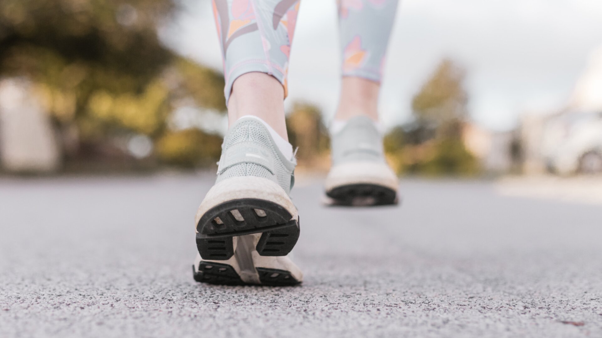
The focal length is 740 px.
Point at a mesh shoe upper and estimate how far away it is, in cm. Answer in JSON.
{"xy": [254, 154], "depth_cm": 63.6}
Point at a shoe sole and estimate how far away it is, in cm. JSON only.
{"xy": [248, 268], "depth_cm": 64.6}
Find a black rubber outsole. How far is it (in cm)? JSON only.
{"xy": [235, 279], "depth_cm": 65.5}
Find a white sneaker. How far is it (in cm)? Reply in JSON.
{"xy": [248, 213], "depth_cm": 59.1}
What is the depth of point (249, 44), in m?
0.677
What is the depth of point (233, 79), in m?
0.676
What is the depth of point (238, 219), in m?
0.596
